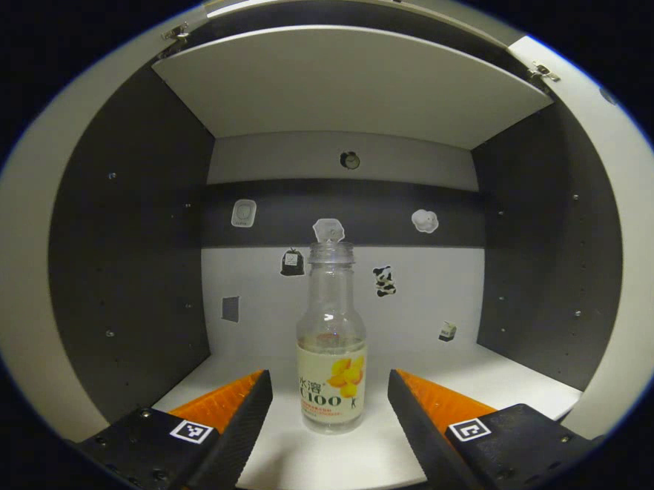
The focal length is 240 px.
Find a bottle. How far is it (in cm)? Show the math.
Position in the image: (332, 332)
Edges: (297, 338), (365, 336)
Size in pixels = sqrt((365 - 297)**2 + (338 - 336)**2) = 68 px
Actual size ~ 5.2 cm
Depth = focal length * actual size / size in pixels = 240 * 5.2 / 68 = 18.4 cm
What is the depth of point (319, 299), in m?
0.175
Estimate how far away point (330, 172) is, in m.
0.326
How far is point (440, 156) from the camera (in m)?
0.334
